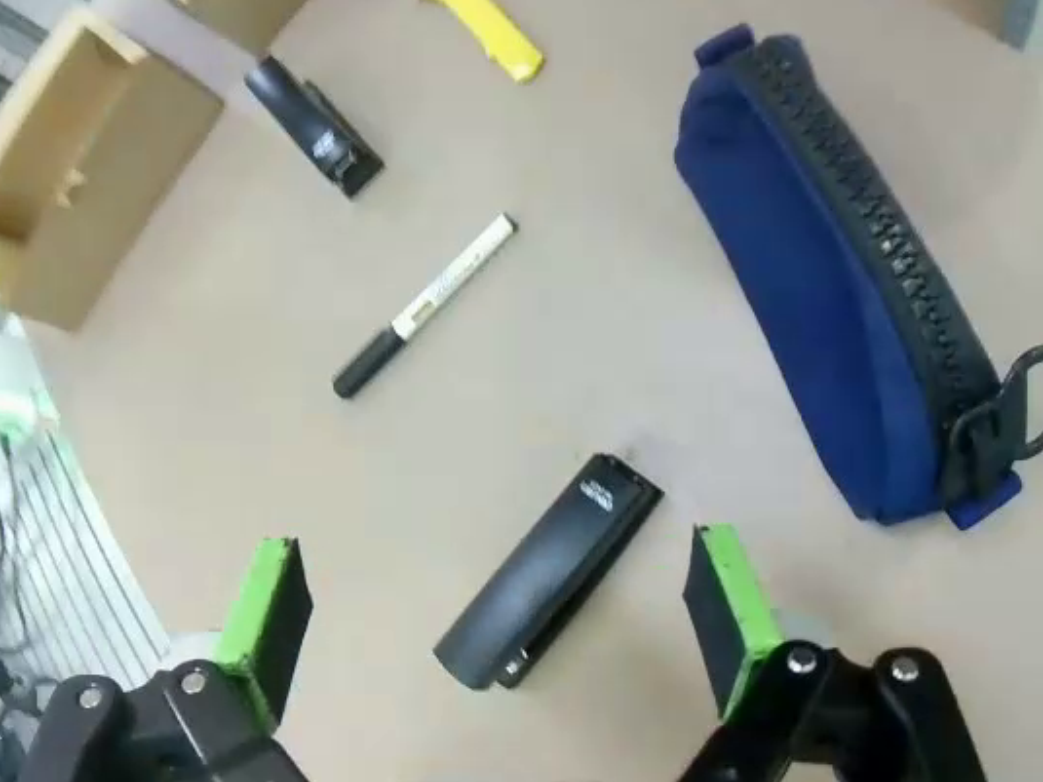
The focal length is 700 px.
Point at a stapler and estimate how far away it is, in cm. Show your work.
Pixel: (544, 570)
Edge pixels: (461, 684), (635, 470)
Size in the image = sqrt((635 - 461)**2 + (684 - 470)**2) = 276 px
Actual size ~ 11.7 cm
Depth = focal length * actual size / size in the image = 700 * 11.7 / 276 = 29.7 cm
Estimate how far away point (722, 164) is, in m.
0.295
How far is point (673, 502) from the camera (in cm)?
30.2
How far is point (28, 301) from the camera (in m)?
0.499
